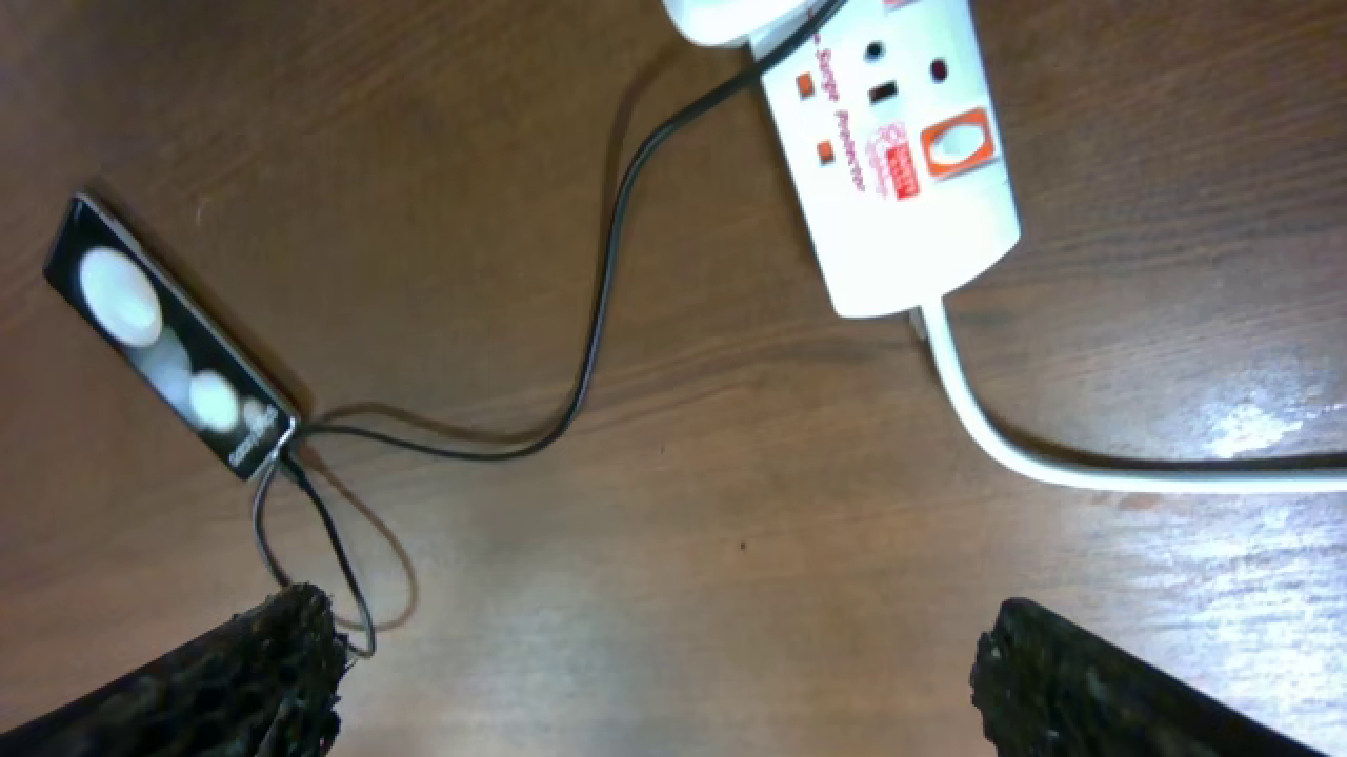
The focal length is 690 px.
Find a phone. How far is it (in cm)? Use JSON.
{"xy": [106, 274], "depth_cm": 37.1}
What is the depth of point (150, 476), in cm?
44.2
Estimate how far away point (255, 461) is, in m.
0.390
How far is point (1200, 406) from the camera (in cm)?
24.7
